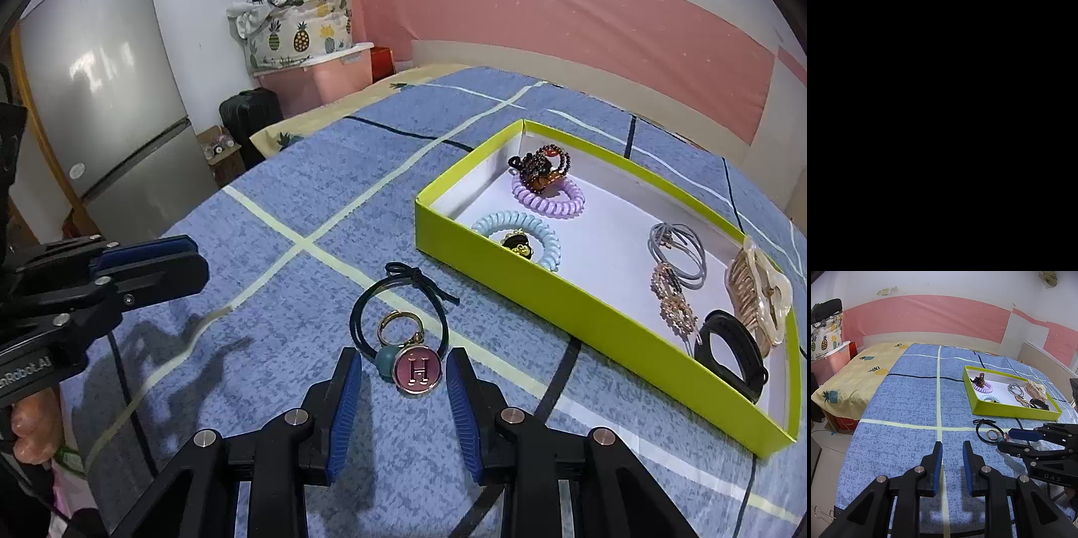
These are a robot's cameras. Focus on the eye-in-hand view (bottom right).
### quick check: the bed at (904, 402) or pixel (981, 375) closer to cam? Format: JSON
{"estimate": "bed at (904, 402)"}

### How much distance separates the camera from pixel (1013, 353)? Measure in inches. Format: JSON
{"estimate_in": 54.2}

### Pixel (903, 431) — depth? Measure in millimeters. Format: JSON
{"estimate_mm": 178}

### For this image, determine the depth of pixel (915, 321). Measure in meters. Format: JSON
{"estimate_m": 1.170}

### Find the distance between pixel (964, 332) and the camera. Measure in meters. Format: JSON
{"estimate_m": 1.268}

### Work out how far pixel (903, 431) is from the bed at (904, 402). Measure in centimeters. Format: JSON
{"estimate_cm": 6.7}

